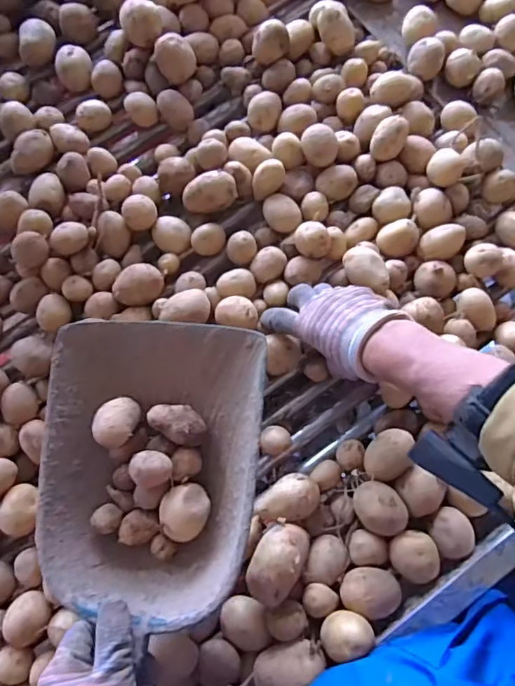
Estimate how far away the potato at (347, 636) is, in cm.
45.5
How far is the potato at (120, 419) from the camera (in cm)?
45.1
